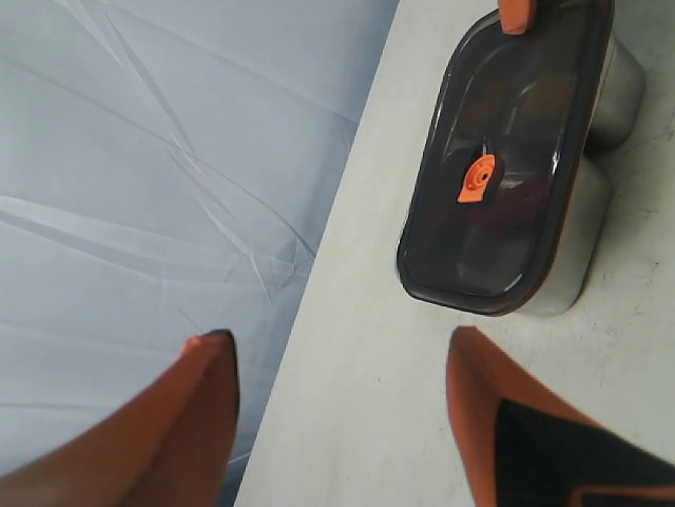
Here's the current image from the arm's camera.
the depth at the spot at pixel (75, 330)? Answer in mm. 647
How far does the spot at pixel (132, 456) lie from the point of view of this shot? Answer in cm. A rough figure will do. 7
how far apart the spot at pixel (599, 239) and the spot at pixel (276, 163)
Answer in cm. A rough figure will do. 50
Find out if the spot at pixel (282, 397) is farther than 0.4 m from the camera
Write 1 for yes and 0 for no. 1
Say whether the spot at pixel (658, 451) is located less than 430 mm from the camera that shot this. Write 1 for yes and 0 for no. 1
